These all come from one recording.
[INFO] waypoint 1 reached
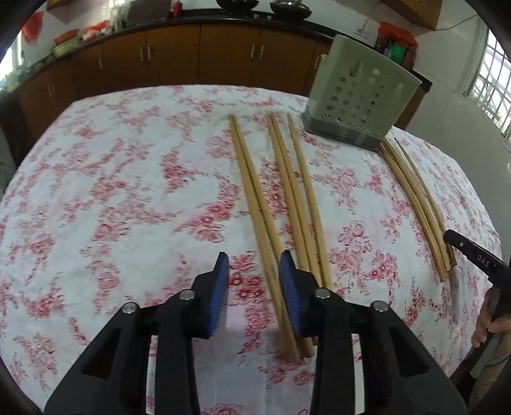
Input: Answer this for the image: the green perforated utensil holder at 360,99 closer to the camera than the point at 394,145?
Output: yes
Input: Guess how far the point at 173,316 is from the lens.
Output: 64mm
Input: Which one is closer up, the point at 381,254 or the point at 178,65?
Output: the point at 381,254
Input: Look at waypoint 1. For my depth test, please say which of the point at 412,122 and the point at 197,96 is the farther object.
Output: the point at 412,122
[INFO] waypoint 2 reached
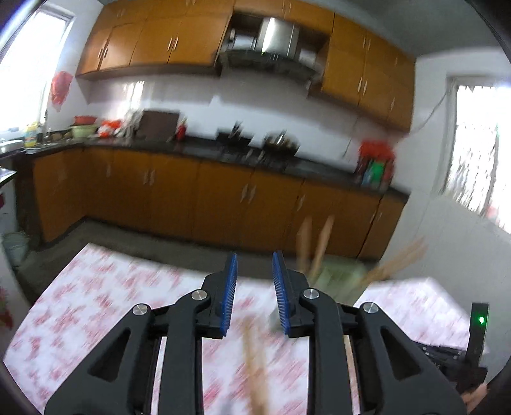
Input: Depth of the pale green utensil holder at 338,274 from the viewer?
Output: 318mm
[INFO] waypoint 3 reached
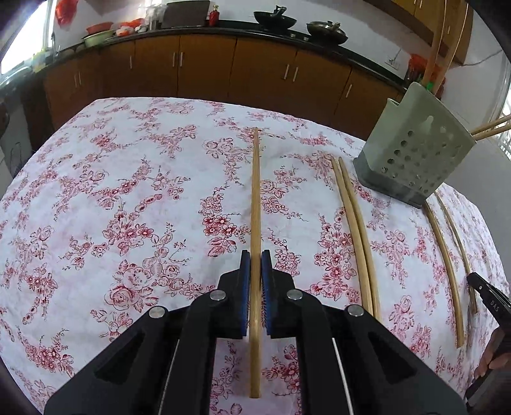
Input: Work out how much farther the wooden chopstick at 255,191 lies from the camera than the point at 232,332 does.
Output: 104mm
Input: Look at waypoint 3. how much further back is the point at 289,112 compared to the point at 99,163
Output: 1093mm
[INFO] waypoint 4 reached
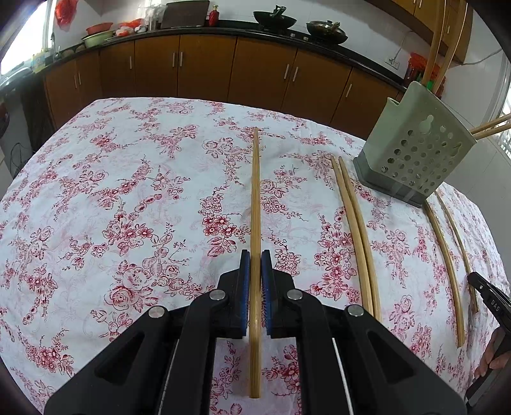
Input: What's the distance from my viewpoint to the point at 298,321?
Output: 63mm
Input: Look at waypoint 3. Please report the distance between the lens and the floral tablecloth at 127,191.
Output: 145mm
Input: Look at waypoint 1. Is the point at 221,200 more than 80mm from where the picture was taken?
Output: yes
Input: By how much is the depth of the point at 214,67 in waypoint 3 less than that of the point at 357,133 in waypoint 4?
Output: 271mm
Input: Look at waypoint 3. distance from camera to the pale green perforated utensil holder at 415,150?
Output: 161mm
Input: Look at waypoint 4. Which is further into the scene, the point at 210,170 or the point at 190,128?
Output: the point at 190,128
